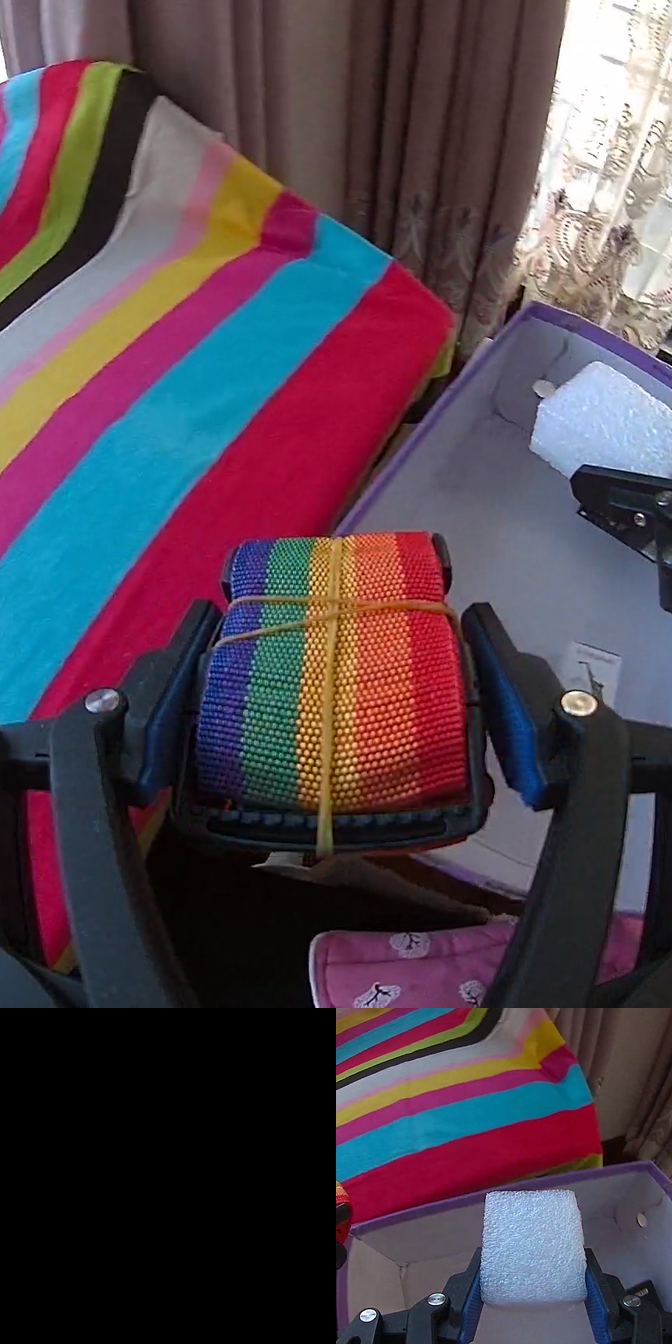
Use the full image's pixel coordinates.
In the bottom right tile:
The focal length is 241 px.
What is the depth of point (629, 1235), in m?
0.283
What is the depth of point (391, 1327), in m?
0.059
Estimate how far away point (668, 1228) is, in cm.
22.8
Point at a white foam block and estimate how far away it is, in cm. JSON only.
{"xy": [533, 1245], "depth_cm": 9.6}
